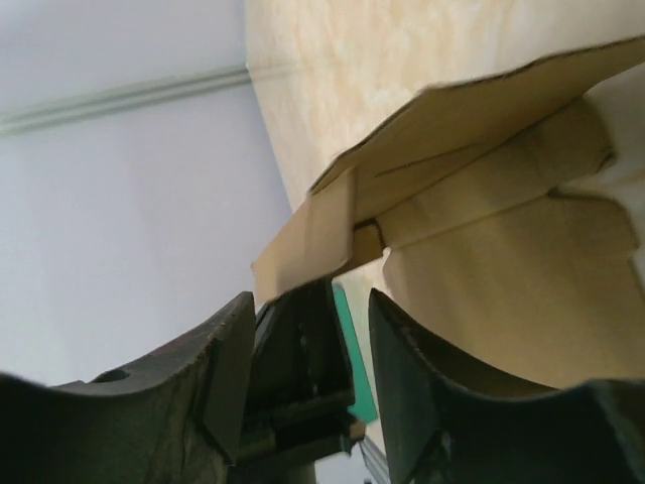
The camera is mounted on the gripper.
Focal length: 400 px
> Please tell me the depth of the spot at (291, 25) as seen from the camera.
0.388 m
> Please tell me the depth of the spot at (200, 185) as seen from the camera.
0.758 m
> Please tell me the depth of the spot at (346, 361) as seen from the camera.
0.223 m
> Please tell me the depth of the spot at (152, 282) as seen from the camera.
0.720 m
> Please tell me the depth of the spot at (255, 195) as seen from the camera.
0.772 m
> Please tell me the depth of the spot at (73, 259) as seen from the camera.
0.703 m
